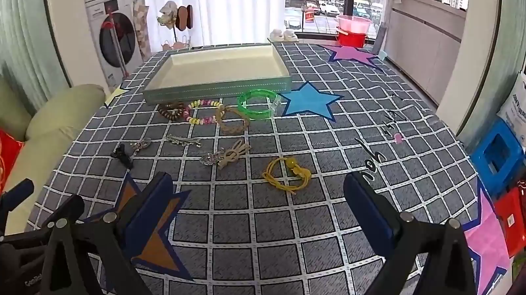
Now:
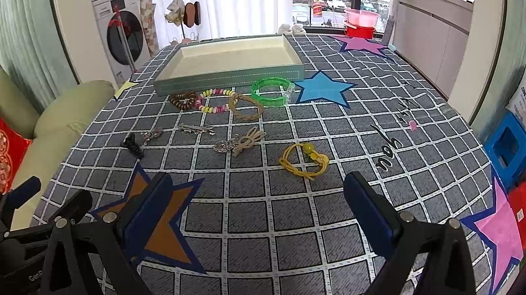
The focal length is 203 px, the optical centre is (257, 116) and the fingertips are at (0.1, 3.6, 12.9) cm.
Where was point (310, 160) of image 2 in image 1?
[293, 174]
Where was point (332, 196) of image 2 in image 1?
[313, 210]
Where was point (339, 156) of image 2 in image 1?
[322, 170]
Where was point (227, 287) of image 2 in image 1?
[213, 293]
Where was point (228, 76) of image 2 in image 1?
[216, 87]
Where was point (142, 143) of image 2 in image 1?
[131, 153]
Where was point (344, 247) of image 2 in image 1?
[323, 258]
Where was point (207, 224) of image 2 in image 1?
[193, 234]
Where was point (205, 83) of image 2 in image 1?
[194, 94]
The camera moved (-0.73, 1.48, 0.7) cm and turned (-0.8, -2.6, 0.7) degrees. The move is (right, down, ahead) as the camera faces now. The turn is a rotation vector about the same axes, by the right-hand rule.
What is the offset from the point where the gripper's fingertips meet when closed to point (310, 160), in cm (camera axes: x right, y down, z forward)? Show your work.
Same point in image 1: (293, 174)
Lens distortion: small
Corrected for the turn = (293, 174) rotated by (0.8, 2.6, -0.7) degrees = (303, 171)
Parallax in y = 171 − 160 = 11 px
Pixels from centre = 171 − 116 = 55 px
Depth = (focal length × move down − pixels from centre × move ahead) ÷ parallax = (203 × 1.48 − 55 × 0.7) ÷ 11 = (300.44 − 38.5) ÷ 11 = 261.94 ÷ 11 = 23.8 cm
Right of the camera ≈ 6.5 cm
Down from the camera ≈ 5.4 cm
From the fingertips = (right, down, depth) − fingertips = (6.5, 5.4, 23.8) − (0.1, 3.6, 12.9) = (6.4, 1.8, 10.9) cm
Between the fingers? no
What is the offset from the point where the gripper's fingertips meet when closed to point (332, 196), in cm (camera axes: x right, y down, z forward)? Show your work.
Same point in image 1: (313, 210)
Lens distortion: too large to triangulate
Depth ≈ 18.7 cm
Right of the camera ≈ 7.7 cm
Down from the camera ≈ 8.3 cm
From the fingertips = (right, down, depth) − fingertips = (7.7, 8.3, 18.7) − (0.1, 3.6, 12.9) = (7.6, 4.7, 5.8) cm
Between the fingers? no
